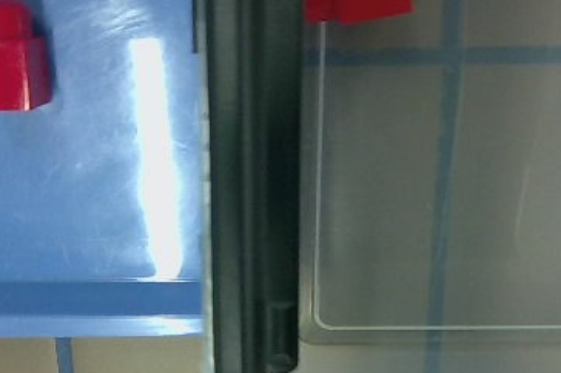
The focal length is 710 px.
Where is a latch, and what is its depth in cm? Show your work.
Position in the image: (251, 136)
Edge pixels: (204, 124), (300, 122)
Size in pixels = √((300 - 204)² + (124 - 122)²) = 96 px
Actual size ≈ 3.3 cm
Depth = focal length · actual size / size in pixels = 710 · 3.3 / 96 = 24.4 cm
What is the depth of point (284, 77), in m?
0.244
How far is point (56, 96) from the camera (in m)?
0.414
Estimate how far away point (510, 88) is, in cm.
41.6
